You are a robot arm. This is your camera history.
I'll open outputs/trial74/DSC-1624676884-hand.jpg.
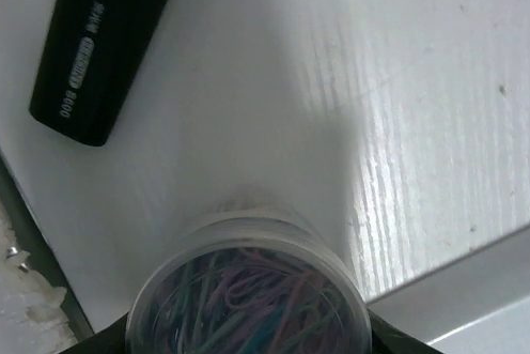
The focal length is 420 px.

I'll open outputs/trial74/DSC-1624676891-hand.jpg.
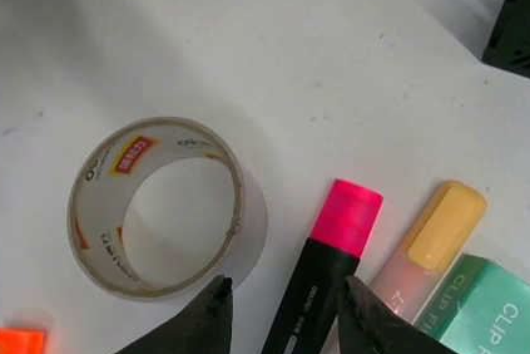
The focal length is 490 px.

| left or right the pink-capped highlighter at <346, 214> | right |
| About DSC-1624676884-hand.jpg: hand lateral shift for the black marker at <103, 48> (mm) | left: 38 |
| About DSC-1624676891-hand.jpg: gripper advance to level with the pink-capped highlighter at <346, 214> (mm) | 72 |
